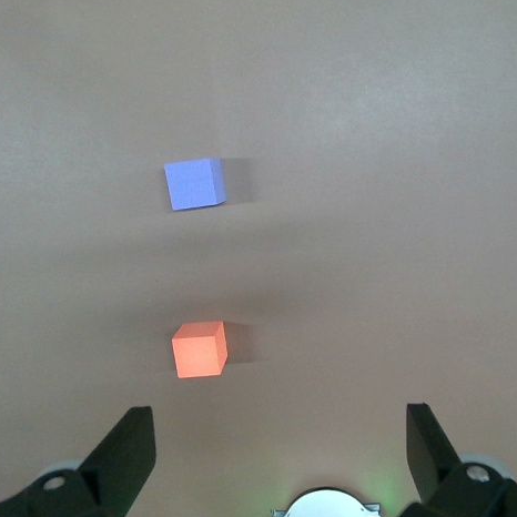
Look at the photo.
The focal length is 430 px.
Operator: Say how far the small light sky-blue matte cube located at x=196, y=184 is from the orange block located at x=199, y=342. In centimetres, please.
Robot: 22.2 centimetres
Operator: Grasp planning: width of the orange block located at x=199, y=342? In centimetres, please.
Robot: 7.4 centimetres
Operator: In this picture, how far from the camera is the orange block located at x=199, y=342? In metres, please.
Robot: 0.609 metres
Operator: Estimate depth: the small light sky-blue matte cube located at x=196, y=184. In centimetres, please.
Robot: 55.5 centimetres
